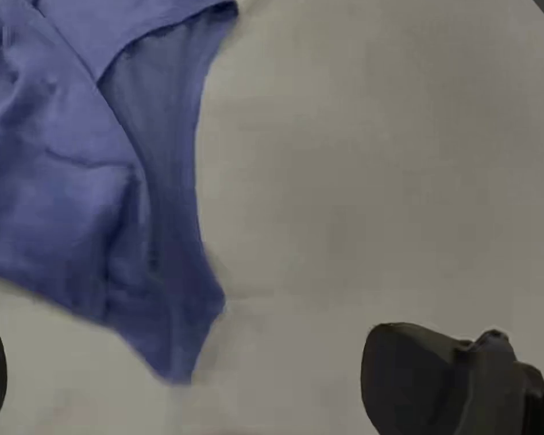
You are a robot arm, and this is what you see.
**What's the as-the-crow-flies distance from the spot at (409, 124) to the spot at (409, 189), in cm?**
5 cm.

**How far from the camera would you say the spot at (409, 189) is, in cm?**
21 cm.

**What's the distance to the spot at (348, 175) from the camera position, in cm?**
20 cm.

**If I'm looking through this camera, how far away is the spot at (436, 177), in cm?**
21 cm.

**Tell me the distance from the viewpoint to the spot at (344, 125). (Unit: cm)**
20 cm.

